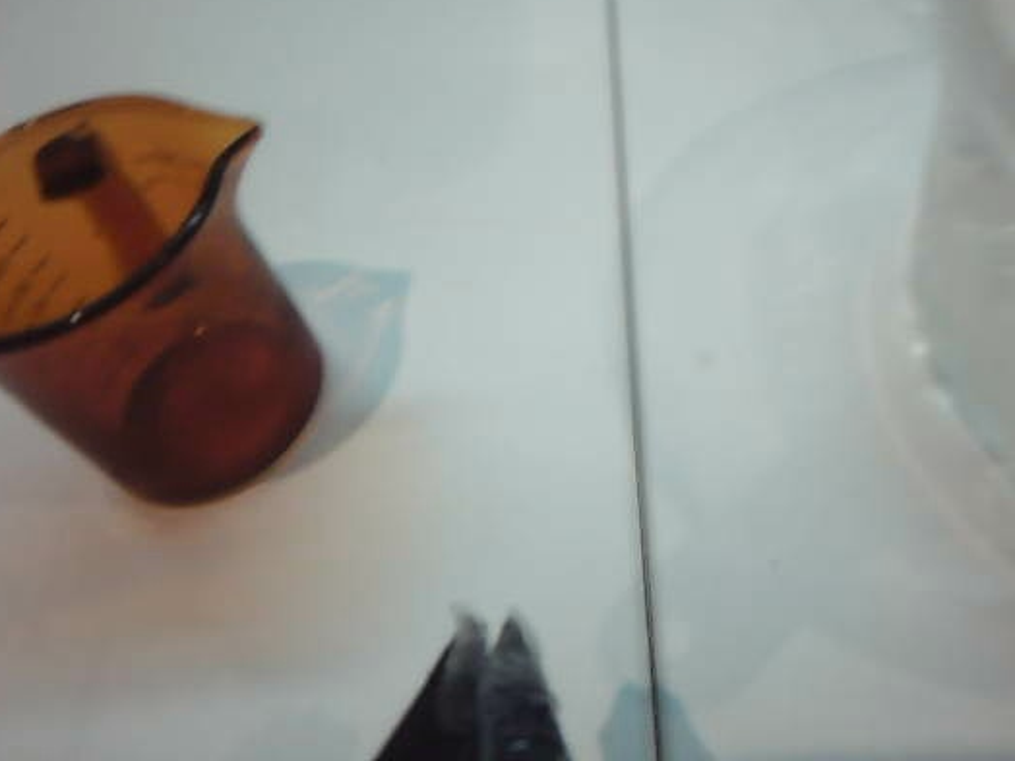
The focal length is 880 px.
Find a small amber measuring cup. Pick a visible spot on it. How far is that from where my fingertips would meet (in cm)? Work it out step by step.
Where the fingertips would meet: pixel (494, 636), depth ≈ 9.6 cm
Small amber measuring cup: pixel (115, 297), depth ≈ 13.6 cm
Ahead = object depth − fingertip depth = 13.6 − 9.6 = 4.0 cm
Right of the fingertips ≈ -6.2 cm
Down from the fingertips ≈ -3.7 cm
Total distance = √(ahead² + right² + down²) = √(4.0² + (-6.2)² + (-3.7)²) = 8.3 cm
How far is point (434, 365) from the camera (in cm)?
19.6
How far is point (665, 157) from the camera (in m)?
0.225
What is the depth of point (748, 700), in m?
0.144
